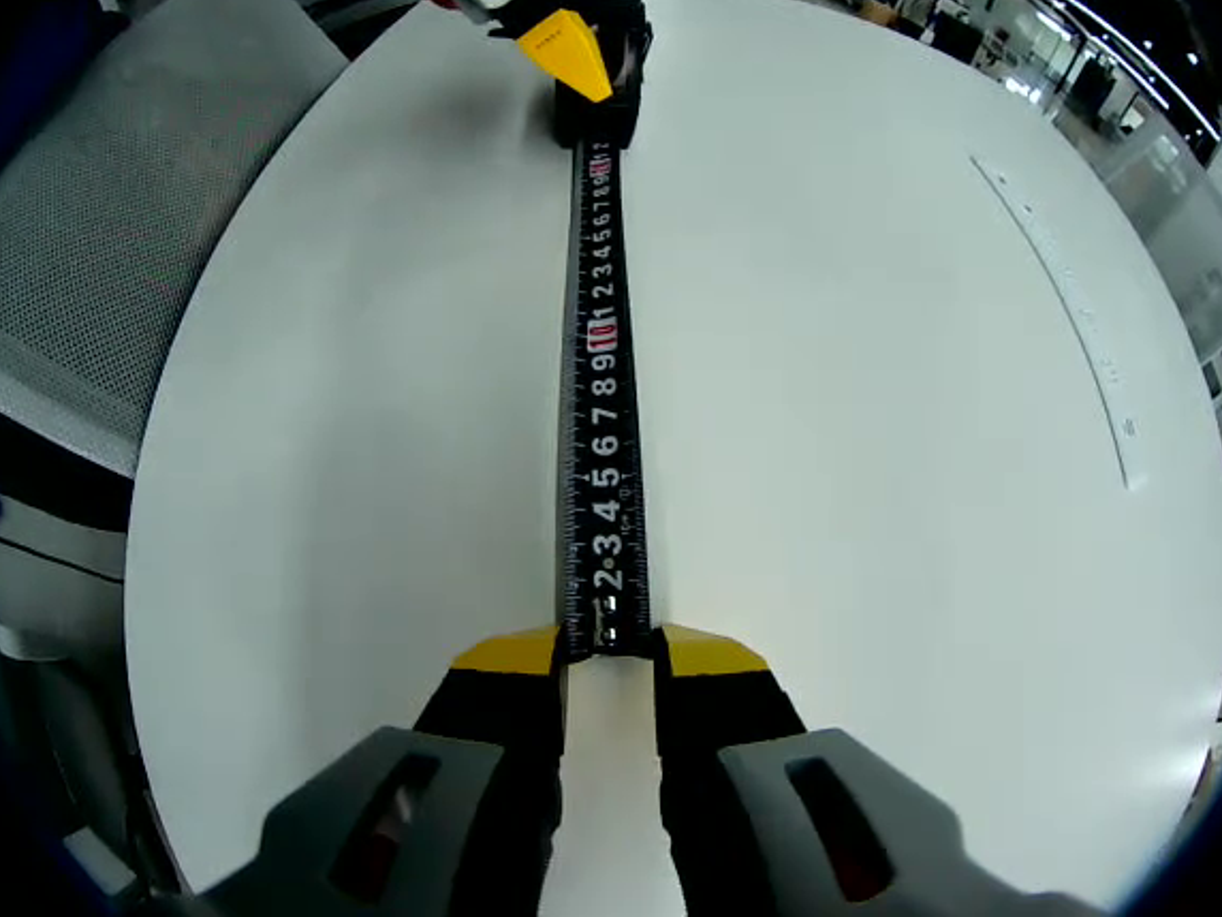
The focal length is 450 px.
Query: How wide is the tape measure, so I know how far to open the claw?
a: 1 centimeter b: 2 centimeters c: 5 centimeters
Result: b: 2 centimeters
